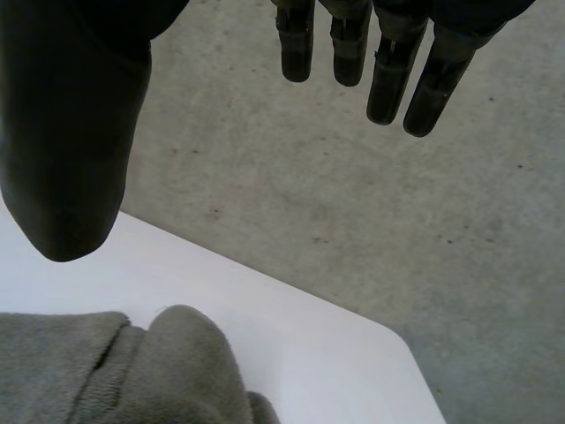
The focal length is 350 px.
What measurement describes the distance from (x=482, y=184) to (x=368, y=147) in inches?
8.64

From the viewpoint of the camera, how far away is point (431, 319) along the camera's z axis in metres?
0.696

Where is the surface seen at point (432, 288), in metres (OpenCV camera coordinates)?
(0.300, 0.156, 0.681)

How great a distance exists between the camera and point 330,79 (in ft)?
1.986

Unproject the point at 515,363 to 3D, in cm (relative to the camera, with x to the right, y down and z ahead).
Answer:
(48.5, 31.8, 70.8)

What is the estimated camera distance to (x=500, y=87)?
1.942ft

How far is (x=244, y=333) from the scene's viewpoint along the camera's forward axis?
1.643 feet

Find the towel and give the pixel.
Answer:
[133,375]

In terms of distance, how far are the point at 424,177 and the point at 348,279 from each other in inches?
9.47

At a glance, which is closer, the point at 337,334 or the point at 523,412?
the point at 337,334

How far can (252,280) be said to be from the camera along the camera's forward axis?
2.125 ft

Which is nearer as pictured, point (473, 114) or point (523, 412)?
point (473, 114)

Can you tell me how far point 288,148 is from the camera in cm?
63.7

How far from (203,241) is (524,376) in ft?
2.352

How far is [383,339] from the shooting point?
2.109 feet

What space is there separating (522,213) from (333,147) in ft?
1.221

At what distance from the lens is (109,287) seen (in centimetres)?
48.1
